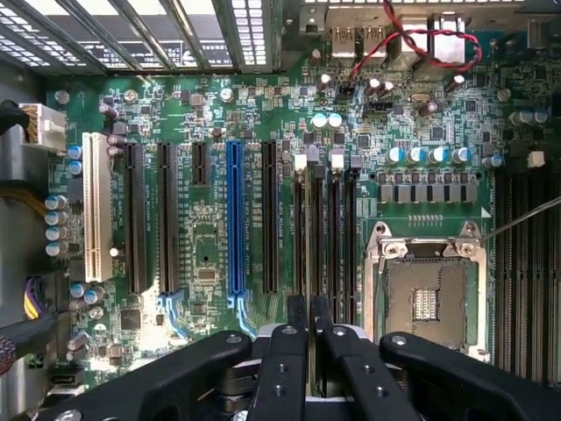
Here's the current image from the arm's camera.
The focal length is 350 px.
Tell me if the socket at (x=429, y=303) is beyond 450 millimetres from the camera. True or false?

false

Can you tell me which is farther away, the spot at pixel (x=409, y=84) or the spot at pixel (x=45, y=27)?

spot at pixel (x=409, y=84)

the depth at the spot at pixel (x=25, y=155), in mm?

199

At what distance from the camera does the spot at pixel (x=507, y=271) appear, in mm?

215

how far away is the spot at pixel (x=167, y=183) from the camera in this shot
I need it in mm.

205

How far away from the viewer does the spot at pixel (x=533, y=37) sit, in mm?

190

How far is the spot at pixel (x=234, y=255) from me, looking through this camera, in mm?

208

